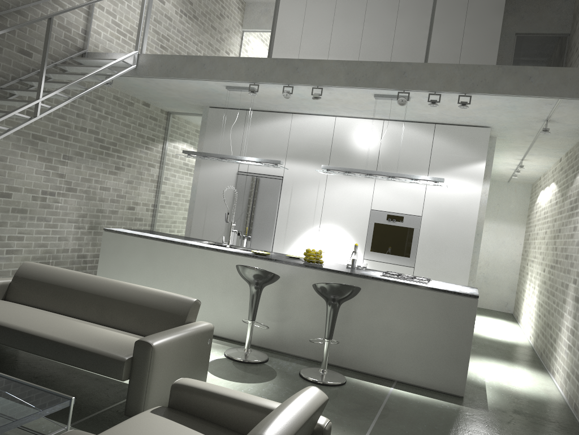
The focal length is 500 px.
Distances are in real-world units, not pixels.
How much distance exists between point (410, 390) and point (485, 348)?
2971 mm

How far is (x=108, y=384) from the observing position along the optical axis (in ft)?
12.4

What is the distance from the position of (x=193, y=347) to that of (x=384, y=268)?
3.84m

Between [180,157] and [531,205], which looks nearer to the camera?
[180,157]

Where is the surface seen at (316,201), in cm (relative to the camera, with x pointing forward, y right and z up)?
(729, 40, 23)

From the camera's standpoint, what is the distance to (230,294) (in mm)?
5588

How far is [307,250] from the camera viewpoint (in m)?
5.61

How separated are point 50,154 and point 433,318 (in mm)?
5246

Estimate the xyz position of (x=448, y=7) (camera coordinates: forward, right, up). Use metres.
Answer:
(8.86, 2.81, 3.71)

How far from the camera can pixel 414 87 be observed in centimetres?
541

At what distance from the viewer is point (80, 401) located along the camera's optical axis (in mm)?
3417

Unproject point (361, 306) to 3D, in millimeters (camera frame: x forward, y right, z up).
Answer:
(5089, 726, -904)

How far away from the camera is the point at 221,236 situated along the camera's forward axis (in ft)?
25.5

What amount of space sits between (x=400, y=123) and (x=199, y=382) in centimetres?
524

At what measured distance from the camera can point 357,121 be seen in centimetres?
714

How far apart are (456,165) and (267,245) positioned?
2.89 metres

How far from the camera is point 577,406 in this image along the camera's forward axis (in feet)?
15.4

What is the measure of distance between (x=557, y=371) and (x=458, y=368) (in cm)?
186

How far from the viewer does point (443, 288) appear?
16.1 ft

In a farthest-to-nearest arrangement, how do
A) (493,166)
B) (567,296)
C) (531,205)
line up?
1. (531,205)
2. (493,166)
3. (567,296)

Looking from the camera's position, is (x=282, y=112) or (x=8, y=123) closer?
(x=8, y=123)

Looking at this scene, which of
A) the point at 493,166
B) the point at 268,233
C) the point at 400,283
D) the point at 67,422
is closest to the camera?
the point at 67,422

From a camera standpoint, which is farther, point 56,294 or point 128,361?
point 56,294
